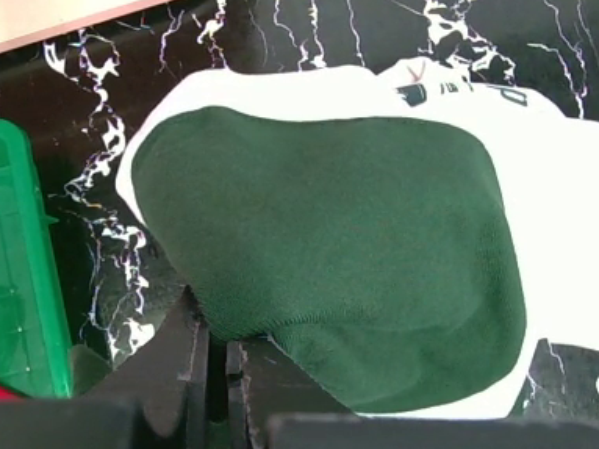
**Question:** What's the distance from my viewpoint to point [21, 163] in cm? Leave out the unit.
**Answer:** 35.4

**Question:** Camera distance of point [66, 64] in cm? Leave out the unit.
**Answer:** 42.3

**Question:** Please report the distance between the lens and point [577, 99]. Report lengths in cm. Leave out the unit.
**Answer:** 44.8

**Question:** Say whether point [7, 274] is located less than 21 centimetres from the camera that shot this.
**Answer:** No

